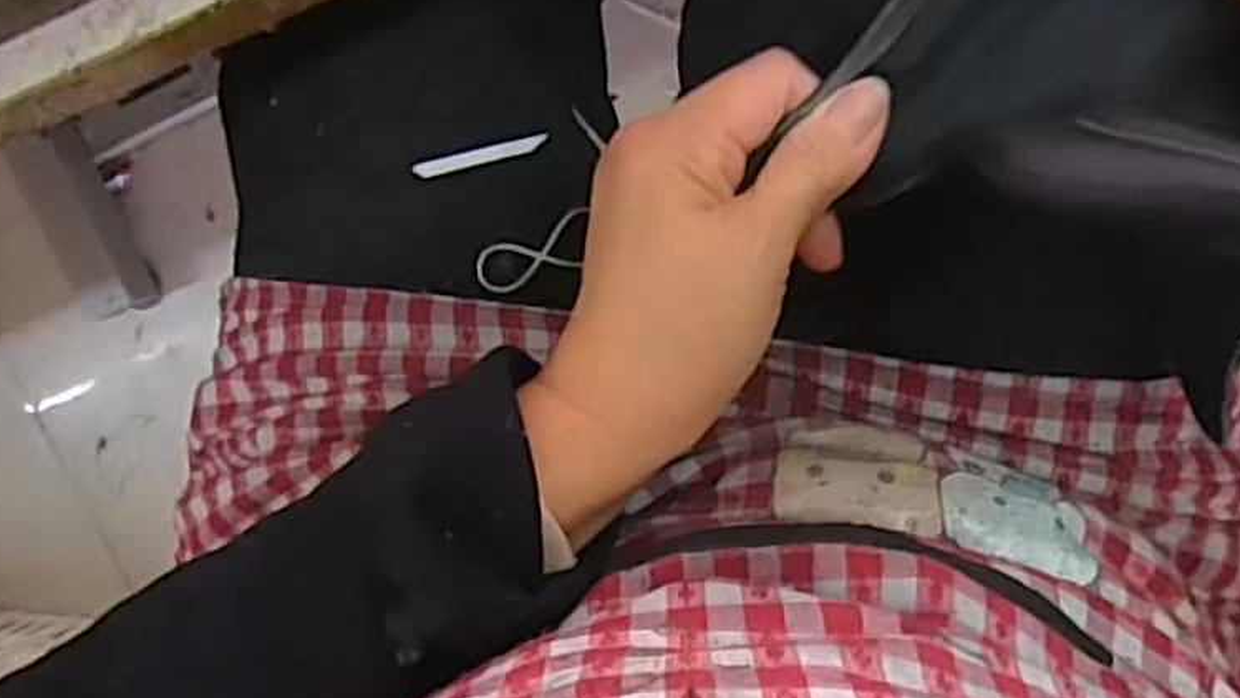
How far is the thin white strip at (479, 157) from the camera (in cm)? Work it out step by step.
Edge pixels: (411, 173), (548, 139)
Actual size ≈ 5.5 cm
Size in the image = √((548 − 411)² + (173 − 139)²) = 141 px
Focal length ≈ 1020 px
Depth = focal length × actual size / size in the image = 1020 × 5.5 / 141 = 39.8 cm
